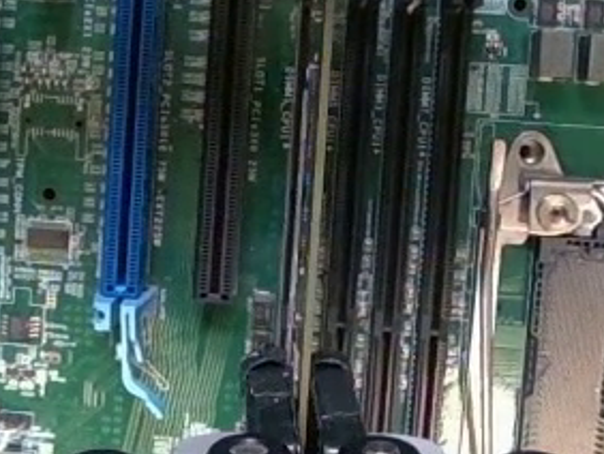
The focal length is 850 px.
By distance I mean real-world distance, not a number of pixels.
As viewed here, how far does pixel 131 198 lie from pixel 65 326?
0.122 feet

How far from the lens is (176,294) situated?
0.644 feet

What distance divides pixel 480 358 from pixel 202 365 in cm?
6.2

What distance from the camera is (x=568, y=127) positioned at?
193mm

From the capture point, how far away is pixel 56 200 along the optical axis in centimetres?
19.2

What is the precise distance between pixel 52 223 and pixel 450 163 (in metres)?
0.092

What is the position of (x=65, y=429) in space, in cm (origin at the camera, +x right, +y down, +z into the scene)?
(-5.6, 4.8, 20.0)

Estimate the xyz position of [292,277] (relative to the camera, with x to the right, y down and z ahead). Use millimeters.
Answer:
(-2, 11, 194)

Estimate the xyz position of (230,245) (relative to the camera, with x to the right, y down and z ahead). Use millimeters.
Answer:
(-16, 4, 188)

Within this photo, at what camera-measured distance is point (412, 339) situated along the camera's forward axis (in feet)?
0.643

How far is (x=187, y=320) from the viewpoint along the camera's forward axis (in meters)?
0.197

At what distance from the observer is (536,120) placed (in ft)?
0.631

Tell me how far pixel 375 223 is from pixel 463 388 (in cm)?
4.2

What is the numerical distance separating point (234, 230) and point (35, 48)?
6.2 centimetres

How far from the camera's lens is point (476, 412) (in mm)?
199

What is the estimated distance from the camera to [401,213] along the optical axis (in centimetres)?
19.1

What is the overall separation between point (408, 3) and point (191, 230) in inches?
2.77

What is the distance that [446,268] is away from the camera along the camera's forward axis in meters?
0.192
